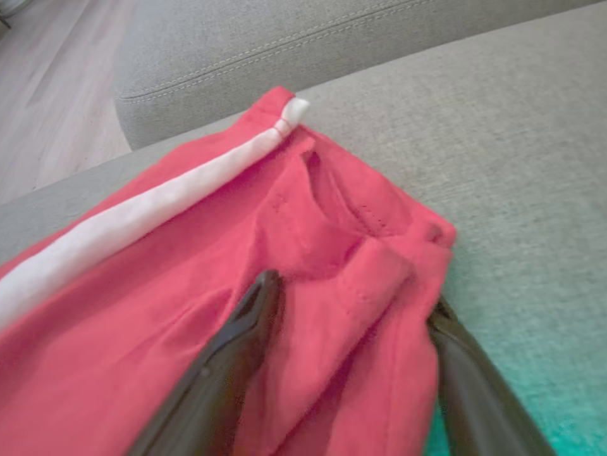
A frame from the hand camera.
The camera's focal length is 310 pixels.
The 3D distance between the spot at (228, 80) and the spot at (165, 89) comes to 6.9 centimetres.
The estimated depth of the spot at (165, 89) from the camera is 35.2 centimetres.
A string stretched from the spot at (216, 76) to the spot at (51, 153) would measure 111.6 centimetres.
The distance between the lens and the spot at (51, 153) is 114.7 centimetres.
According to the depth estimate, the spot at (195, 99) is 35.7 centimetres from the camera.
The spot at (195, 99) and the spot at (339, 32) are 16.6 centimetres apart.
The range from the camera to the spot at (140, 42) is 37.1 centimetres.
